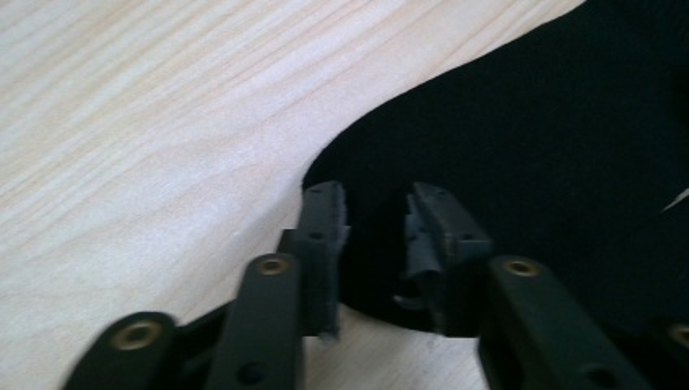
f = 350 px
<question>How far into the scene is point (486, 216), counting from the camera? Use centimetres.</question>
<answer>10.4 centimetres.</answer>
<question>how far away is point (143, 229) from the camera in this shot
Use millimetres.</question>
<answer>109 millimetres.</answer>
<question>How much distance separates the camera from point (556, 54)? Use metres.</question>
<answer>0.141 metres.</answer>
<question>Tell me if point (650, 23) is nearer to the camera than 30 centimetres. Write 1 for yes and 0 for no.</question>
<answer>1</answer>
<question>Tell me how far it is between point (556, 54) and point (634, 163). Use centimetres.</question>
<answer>5.1 centimetres.</answer>
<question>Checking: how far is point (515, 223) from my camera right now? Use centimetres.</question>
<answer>10.4 centimetres.</answer>
